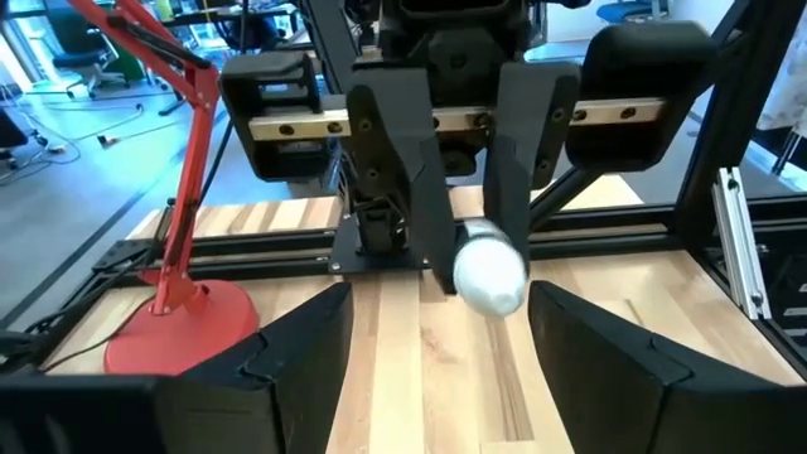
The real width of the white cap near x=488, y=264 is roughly 0.018 metres.
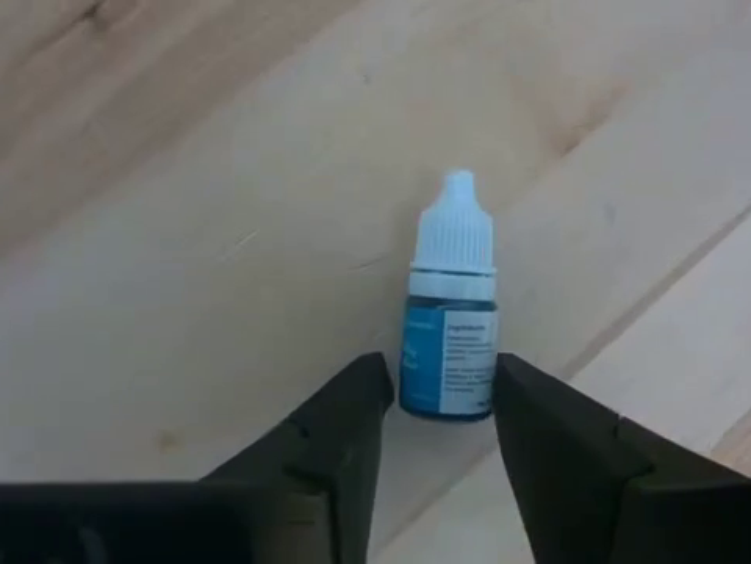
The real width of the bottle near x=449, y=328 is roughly 0.017 metres.
